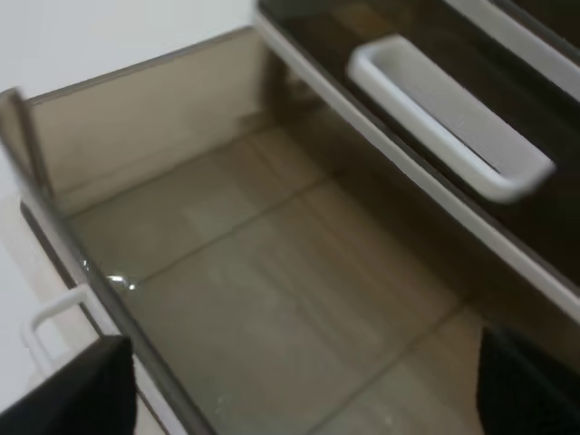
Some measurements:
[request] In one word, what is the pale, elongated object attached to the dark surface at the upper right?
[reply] Handle
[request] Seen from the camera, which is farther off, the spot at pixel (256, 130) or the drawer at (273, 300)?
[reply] The spot at pixel (256, 130)
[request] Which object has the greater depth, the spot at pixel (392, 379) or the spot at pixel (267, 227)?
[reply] The spot at pixel (267, 227)
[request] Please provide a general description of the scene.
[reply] The photo looks down into an open drawer with a brownish interior that appears to be empty. A white handle is on the drawer's front at the lower left, and another is on a dark panel at the upper right. Blurred dark shapes, probably parts of the gripper, are visible at the bottom corners.
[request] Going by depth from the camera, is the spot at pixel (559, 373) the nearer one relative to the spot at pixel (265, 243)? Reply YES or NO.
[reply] YES
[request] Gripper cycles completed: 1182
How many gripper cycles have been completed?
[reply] 1182 cycles
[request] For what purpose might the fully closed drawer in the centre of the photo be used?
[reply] That drawer is open, not closed.
